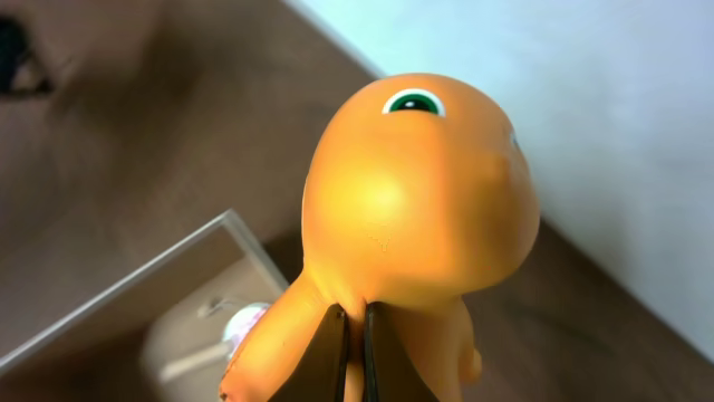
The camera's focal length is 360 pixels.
How far does the camera sit from the spot at <584, 68>?
Answer: 26.6 cm.
How far does the camera sit from the spot at <609, 328>?
Answer: 35.8 cm.
How far does the camera sit from the spot at <368, 140>?
Answer: 8.9 cm.
How far does the camera sit from the spot at <167, 27>?
Answer: 47.3 cm.
How far does the camera sit from the spot at <399, 144>?
Answer: 8.5 cm.
How far does the camera sit from the spot at <703, 214>?
Answer: 27.0 cm.
